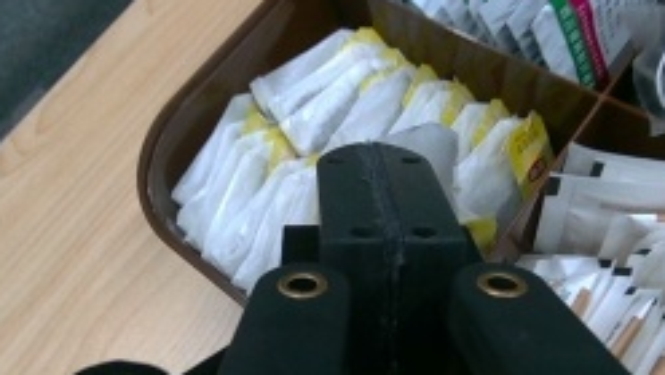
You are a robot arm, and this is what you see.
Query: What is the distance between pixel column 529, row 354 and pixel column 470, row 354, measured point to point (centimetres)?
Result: My estimate is 1.0 cm.
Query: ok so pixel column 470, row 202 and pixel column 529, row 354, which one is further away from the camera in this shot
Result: My answer is pixel column 470, row 202.
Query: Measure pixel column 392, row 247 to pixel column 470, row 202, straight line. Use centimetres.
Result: Somewhere around 12.5 cm.
